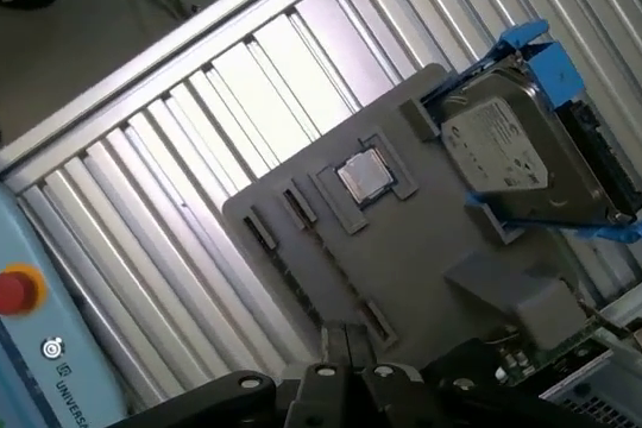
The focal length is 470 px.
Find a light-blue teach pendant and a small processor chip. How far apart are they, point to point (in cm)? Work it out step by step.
Light-blue teach pendant: pixel (1, 325), depth ≈ 34.0 cm
Small processor chip: pixel (360, 176), depth ≈ 35.5 cm
Gap across the image ≈ 28.5 cm
Depth gap = 35.5 − 34.0 = 1.5 cm
Straight-line distance = √(gap across the image² + depth gap²) = √(28.5² + 1.5²) = 28.5 cm
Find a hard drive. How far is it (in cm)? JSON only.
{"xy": [513, 151], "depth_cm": 27.1}
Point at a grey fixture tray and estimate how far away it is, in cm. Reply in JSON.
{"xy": [429, 241], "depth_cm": 37.1}
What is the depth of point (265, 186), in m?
0.364
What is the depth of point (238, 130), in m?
0.369
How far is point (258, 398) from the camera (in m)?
0.105
